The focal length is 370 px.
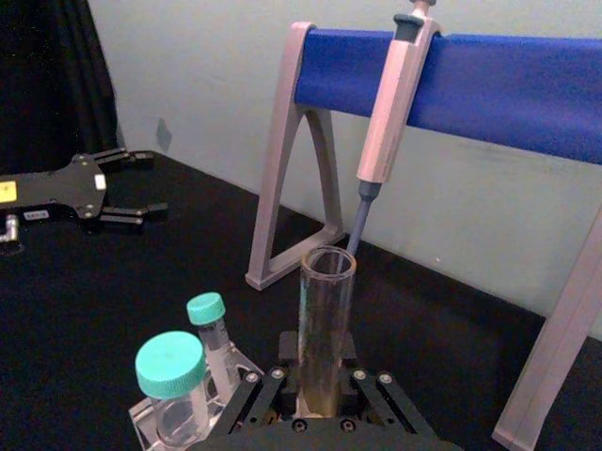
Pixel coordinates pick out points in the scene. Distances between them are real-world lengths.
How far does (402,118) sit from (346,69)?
3.17 inches

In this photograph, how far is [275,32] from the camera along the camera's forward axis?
496mm

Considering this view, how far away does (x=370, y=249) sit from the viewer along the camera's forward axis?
49.9 centimetres

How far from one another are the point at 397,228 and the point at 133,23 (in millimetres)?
643

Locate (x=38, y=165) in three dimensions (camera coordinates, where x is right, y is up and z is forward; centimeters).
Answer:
(-61.9, 14.2, 87.1)

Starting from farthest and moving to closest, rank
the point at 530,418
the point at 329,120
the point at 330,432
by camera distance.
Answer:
the point at 329,120
the point at 530,418
the point at 330,432

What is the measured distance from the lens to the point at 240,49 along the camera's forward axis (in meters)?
0.551

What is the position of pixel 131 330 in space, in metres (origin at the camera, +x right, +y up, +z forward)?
(-0.168, -0.105, 0.368)

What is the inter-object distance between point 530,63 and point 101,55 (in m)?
0.894

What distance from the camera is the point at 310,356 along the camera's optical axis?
0.131 m

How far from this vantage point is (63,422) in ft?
0.926

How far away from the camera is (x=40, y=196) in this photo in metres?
0.328

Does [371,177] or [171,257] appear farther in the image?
[171,257]

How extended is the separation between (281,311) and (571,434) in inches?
10.31

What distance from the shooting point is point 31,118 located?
0.828 metres

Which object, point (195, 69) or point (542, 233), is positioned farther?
point (195, 69)

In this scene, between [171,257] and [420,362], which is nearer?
[420,362]

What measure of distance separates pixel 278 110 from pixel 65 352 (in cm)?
30.6

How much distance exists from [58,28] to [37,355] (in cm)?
73.7

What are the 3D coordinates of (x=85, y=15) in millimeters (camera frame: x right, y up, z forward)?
(-460, 454, 790)

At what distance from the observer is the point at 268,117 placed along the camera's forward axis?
1.856 ft

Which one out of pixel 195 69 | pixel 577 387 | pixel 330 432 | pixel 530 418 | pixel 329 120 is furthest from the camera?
pixel 195 69

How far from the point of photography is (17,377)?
0.318 m
